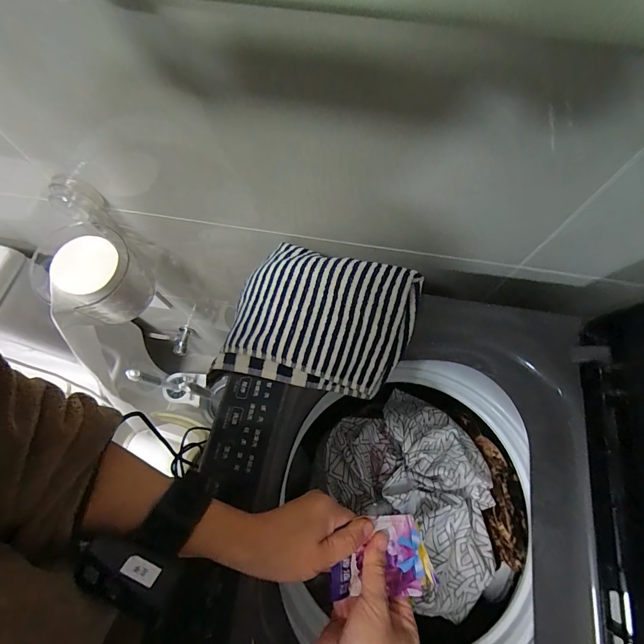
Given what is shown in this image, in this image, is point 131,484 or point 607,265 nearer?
point 131,484

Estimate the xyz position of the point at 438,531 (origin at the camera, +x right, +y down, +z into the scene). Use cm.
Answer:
(15.1, 27.2, 43.9)

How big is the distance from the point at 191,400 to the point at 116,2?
1.06m

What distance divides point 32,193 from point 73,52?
0.27m

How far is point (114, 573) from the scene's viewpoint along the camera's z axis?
0.23 meters

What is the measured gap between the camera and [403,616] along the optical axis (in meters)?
0.28

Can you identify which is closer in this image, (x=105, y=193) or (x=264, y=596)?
(x=264, y=596)

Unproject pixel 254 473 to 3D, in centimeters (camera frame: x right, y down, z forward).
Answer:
(-6.8, 15.1, 33.7)

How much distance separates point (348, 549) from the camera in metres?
0.29

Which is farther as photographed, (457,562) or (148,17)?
(457,562)

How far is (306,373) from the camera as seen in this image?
36.5cm

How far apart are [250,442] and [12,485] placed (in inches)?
7.23

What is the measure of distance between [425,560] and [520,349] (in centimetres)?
24.1

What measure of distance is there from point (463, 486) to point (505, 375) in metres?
0.18

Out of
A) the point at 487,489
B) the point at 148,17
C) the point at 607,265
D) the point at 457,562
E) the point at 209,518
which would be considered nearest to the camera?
the point at 148,17

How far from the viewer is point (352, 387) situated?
379 millimetres

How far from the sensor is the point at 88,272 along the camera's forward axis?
1.500ft

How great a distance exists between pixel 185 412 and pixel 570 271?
1002 millimetres

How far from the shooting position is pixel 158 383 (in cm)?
98.3

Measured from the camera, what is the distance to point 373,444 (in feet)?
1.73

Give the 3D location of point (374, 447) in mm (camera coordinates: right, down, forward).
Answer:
(83, 196, 528)

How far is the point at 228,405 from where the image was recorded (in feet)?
1.22

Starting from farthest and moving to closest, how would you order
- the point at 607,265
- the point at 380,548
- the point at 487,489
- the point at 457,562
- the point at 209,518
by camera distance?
1. the point at 487,489
2. the point at 457,562
3. the point at 607,265
4. the point at 380,548
5. the point at 209,518
